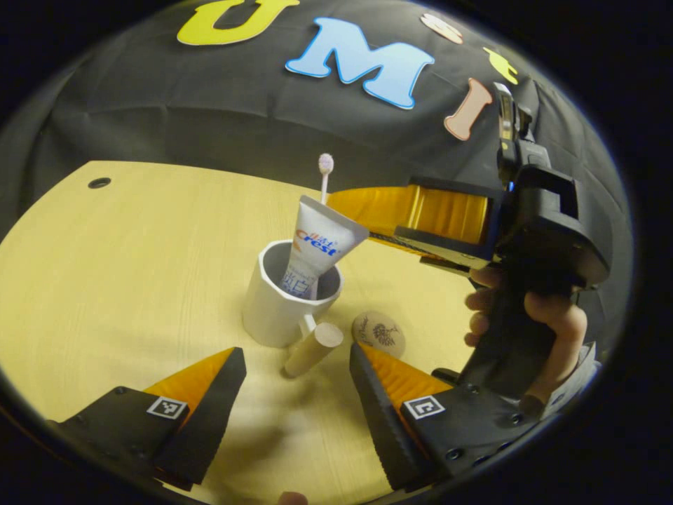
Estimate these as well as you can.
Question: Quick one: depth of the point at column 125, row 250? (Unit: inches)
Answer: about 8in

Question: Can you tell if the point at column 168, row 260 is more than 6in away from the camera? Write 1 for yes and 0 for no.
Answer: 1

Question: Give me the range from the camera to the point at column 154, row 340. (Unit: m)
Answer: about 0.16m

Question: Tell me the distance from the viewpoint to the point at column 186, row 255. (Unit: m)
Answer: about 0.27m

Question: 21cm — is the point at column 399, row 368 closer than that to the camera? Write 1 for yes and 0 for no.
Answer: 1

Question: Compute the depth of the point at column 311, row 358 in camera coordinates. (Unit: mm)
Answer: about 167mm

